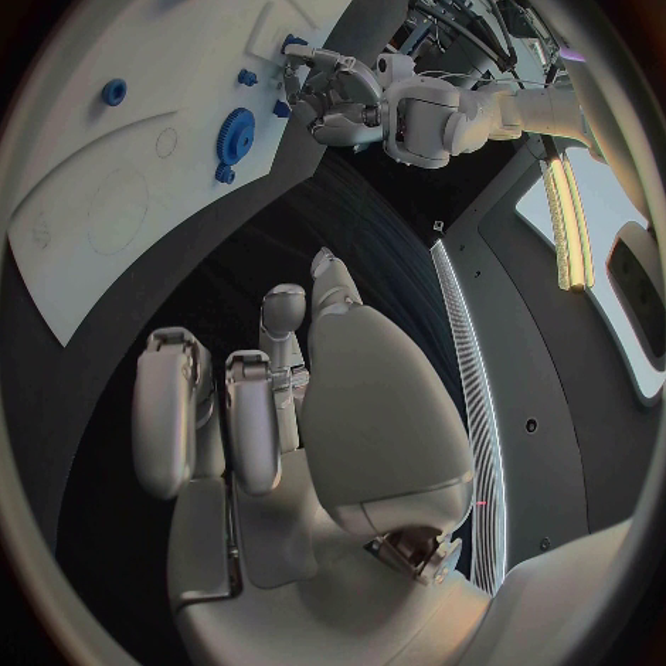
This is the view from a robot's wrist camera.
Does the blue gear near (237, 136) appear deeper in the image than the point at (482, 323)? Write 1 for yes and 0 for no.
0

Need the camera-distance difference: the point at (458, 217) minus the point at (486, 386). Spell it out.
One hundred twenty-one centimetres.

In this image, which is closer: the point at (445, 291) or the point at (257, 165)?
The point at (257, 165).

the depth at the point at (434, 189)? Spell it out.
Two hundred twenty-three centimetres.

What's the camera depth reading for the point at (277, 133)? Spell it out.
Twenty-five centimetres.

